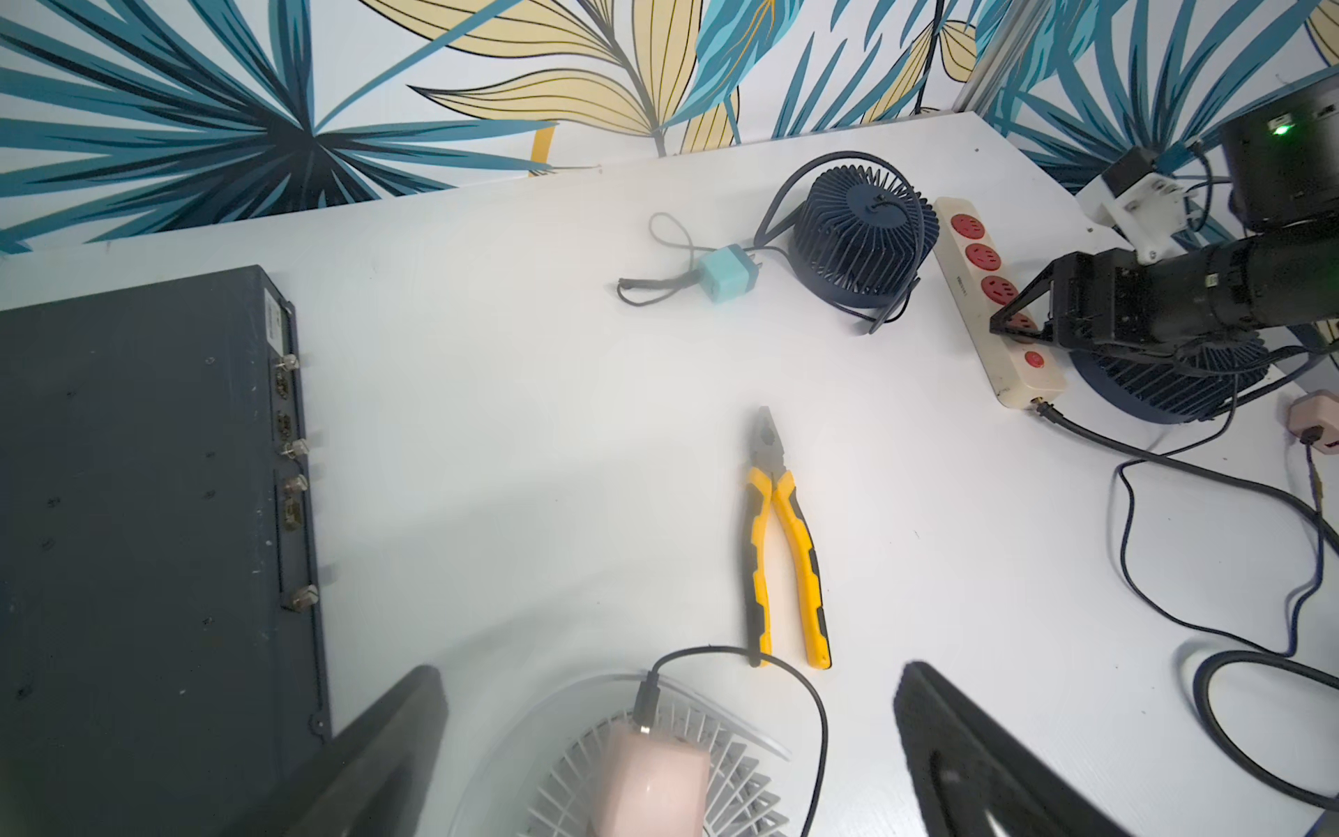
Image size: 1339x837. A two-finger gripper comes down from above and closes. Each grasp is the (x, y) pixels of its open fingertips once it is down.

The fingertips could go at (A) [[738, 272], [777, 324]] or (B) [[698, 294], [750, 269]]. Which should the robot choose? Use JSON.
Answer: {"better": "B", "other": "finger_hits_object"}

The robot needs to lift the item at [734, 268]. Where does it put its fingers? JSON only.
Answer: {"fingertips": [[695, 253], [767, 304]]}

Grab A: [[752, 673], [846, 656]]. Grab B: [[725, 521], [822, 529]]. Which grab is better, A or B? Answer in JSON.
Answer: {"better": "B", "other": "slips"}

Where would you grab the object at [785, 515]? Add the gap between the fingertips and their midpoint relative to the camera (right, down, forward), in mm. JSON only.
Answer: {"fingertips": [[728, 536], [813, 529]], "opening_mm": 63, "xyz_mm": [73, 78, 333]}

